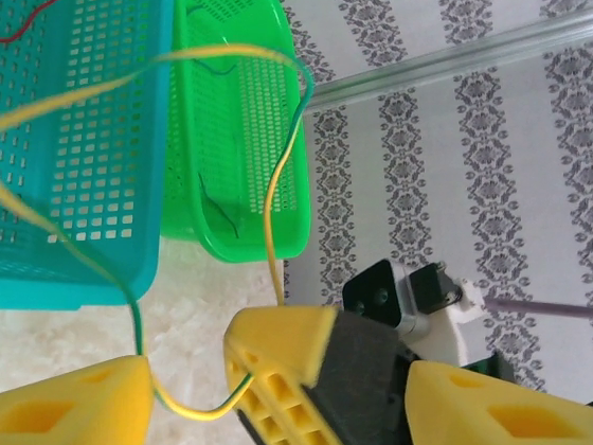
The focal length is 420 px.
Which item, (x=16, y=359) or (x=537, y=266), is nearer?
(x=16, y=359)

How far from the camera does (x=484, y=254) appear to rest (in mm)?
670

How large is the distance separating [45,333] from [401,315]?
28.3 cm

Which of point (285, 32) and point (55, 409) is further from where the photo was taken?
point (285, 32)

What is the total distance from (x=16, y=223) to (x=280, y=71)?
427 mm

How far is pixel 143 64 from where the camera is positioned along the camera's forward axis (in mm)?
336

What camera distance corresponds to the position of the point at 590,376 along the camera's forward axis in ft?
1.912

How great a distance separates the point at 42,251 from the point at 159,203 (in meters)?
0.101

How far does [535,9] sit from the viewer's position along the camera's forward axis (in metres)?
0.646

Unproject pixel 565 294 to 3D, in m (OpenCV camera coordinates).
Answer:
(0.389, 0.103, 0.614)

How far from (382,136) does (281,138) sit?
252 millimetres

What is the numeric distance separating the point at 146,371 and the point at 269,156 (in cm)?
54.0

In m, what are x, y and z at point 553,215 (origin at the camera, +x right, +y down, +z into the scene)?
(0.386, -0.010, 0.640)

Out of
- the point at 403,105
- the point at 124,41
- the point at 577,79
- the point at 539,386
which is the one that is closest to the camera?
the point at 124,41

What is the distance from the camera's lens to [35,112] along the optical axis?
326 mm

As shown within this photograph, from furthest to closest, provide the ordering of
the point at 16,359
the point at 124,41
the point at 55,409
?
the point at 124,41
the point at 16,359
the point at 55,409

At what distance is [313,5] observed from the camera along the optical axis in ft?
2.036

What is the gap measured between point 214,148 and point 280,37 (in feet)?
0.651

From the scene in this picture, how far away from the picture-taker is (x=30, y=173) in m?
0.324

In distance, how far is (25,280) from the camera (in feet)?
0.712

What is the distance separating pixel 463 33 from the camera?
2.274ft

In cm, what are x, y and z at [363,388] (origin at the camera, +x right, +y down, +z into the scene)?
(2.4, 5.9, 14.8)

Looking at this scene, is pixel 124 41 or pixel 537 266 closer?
pixel 124 41
